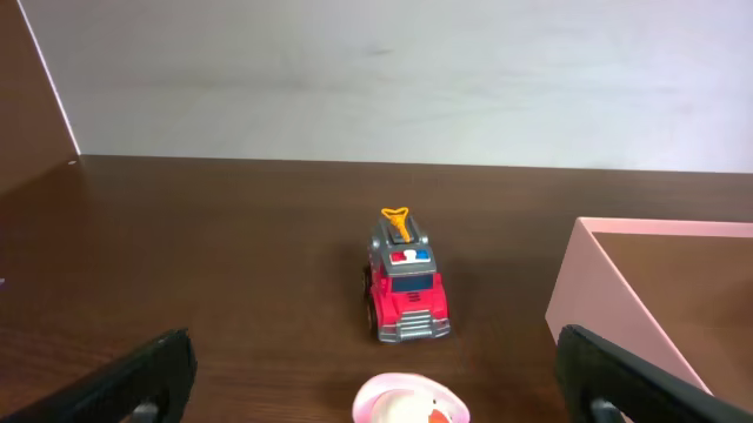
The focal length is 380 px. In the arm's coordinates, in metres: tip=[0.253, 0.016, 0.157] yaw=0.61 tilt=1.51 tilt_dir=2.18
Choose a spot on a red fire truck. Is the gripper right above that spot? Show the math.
Red fire truck: at (404, 289)
Where the gripper would land: below the image
Error right in the image ≈ 0.022 m
Error up in the image ≈ 0.163 m
Image right, in the arm's axes = (cos(yaw), sin(yaw)) = (cos(0.61), sin(0.61)) = (0.820, 0.573)
Image up, in the arm's axes = (-sin(yaw), cos(yaw)) = (-0.573, 0.820)
Move = error right × image right + error up × image up = 0.022 × (0.820, 0.573) + 0.163 × (-0.573, 0.820) = (-0.075, 0.146) m
Target = tip + move = (0.253, 0.016) + (-0.075, 0.146) = (0.178, 0.162) m
Distance to move = √((-0.075)² + 0.146²) = 0.164 m
Lined up (within 0.02 m)? 0.164 ≥ 0.02, so no
